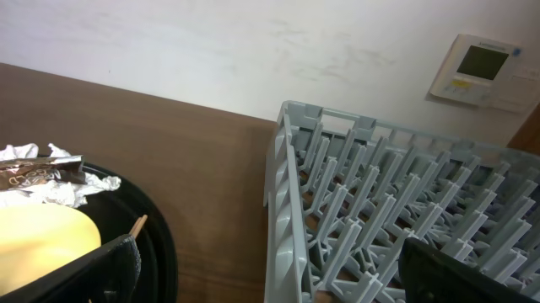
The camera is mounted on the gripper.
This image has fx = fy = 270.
[INFO] required lateral move for the shallow black tray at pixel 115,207: left
[INFO] sideways move to the paper at pixel 64,194 (m; count right as positive): -0.22
[INFO] the shallow black tray along-axis distance ahead of gripper (m): 0.18
